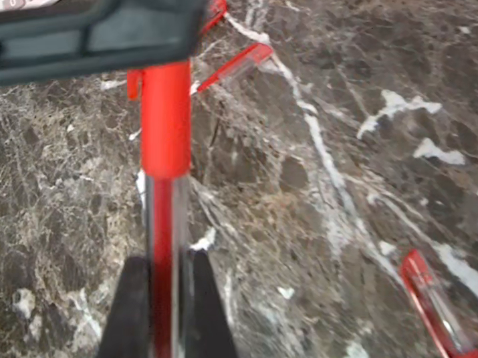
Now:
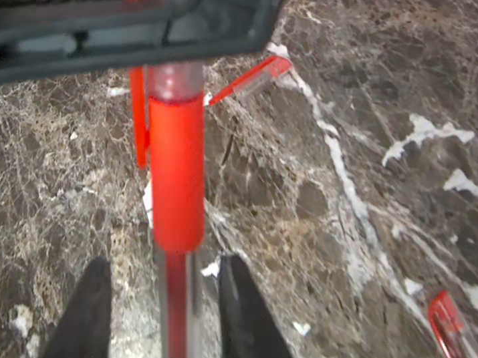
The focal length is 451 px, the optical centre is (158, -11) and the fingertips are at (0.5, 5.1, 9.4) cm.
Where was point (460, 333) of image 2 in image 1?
[430, 287]
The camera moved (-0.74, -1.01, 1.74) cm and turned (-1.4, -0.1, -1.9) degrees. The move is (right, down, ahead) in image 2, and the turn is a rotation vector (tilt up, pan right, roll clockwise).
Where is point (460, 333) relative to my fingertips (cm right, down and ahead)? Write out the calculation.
In image 1: (430, 287)
Lens distortion: small
With the camera's turn undone = (430, 287) rotated by (1.4, 0.1, 1.9) degrees = (417, 280)
Shift in y = 280 - 333 = -53 px
Pixels from centre = 280 - (-11) = 291 px
Depth = (focal length × move down - pixels from centre × move ahead) / shift = (451 × (-1.01) - 291 × 1.74) / (-53) = (-455.51 - 506.34) / (-53) = -961.85 / (-53) = 18.1 cm
Right of the camera ≈ 12.1 cm
Down from the camera ≈ 12.9 cm
From the fingertips = (right, down, depth) - fingertips = (12.1, 12.9, 18.1) - (0.5, 5.1, 9.4) = (11.6, 7.8, 8.7) cm
Between the fingers? no
